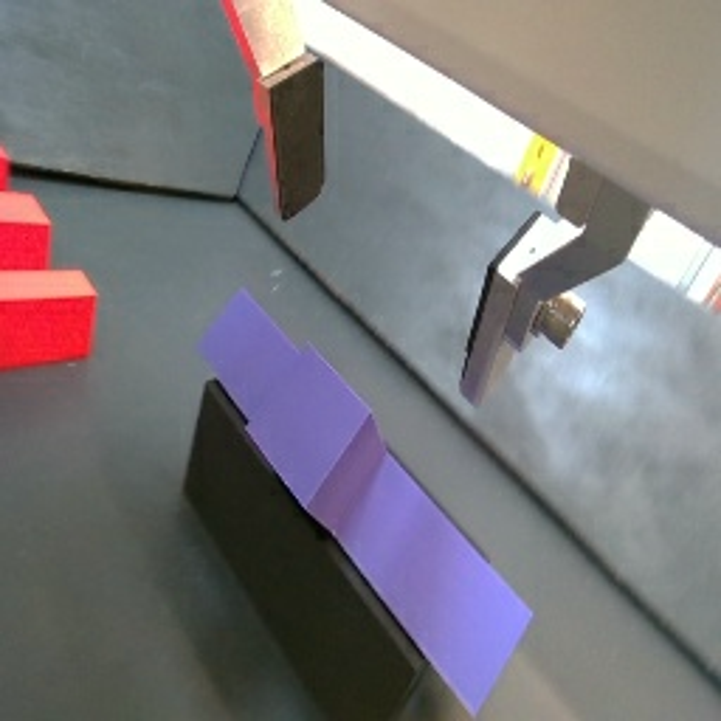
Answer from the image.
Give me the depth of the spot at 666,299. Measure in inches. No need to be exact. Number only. 15
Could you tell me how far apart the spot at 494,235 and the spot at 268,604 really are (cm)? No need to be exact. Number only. 35
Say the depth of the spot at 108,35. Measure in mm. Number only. 402
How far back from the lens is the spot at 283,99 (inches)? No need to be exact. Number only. 5
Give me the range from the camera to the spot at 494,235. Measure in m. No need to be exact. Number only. 0.43
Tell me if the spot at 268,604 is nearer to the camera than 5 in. Nope.
